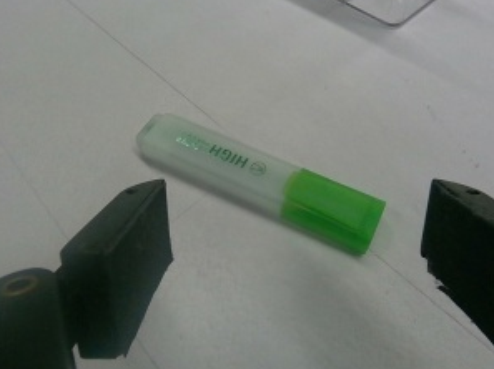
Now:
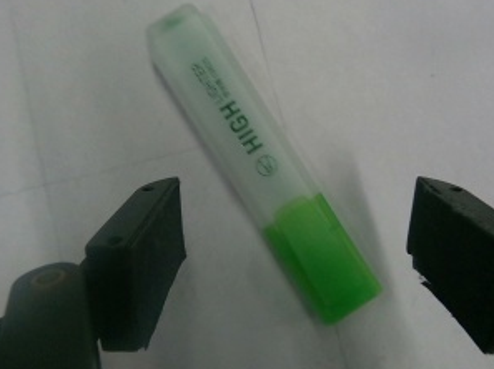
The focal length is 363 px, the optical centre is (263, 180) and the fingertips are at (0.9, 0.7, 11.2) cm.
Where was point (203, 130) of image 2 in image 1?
[201, 171]
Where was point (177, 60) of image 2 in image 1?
[164, 141]
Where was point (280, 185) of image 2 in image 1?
[275, 175]
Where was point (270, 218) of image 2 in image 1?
[280, 198]
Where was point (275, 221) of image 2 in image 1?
[286, 197]
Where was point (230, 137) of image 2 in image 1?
[223, 164]
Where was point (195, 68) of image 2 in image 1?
[179, 140]
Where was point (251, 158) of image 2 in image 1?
[245, 169]
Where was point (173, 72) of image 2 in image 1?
[164, 149]
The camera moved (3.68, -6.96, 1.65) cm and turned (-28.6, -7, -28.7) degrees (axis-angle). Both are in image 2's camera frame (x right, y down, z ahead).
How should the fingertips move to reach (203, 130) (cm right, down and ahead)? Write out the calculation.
Match in image 1: (201, 171)
Lens distortion: small
With the camera's turn undone = (201, 171) rotated by (28.6, 7, 28.7) degrees = (302, -44)
Parallax in y = -44 - 130 = -174 px
Pixels from centre = -44 - 180 = -224 px
Depth = (focal length * move down - pixels from centre * move ahead) / parallax = (363 * (-6.96) - (-224) * 1.65) / (-174) = (-2526.48 - (-369.6)) / (-174) = -2156.88 / (-174) = 12.4 cm
Right of the camera = (x - centre x) * depth / focal length = (203 - 263) * 12.4 / 363 = -2.0 cm
Down from the camera = (y - centre y) * depth / focal length = (130 - 180) * 12.4 / 363 = -1.7 cm
Offset = (right, down, depth) - fingertips = (-2.0, -1.7, 12.4) - (0.9, 0.7, 11.2) = (-2.9, -2.4, 1.2) cm
Between the fingers? no
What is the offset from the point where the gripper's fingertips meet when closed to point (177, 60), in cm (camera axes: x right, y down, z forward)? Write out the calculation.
Match in image 1: (164, 141)
Lens distortion: small
With the camera's turn undone = (164, 141) rotated by (28.6, 7, 28.7) degrees = (281, -105)
Parallax in y = -105 - 60 = -165 px
Pixels from centre = -105 - 180 = -285 px
Depth = (focal length * move down - pixels from centre * move ahead) / parallax = (363 * (-6.96) - (-285) * 1.65) / (-165) = (-2526.48 - (-470.25)) / (-165) = -2056.23 / (-165) = 12.5 cm
Right of the camera = (x - centre x) * depth / focal length = (177 - 263) * 12.5 / 363 = -3.0 cm
Down from the camera = (y - centre y) * depth / focal length = (60 - 180) * 12.5 / 363 = -4.1 cm
Offset = (right, down, depth) - fingertips = (-3.0, -4.1, 12.5) - (0.9, 0.7, 11.2) = (-3.9, -4.8, 1.3) cm
Between the fingers? no
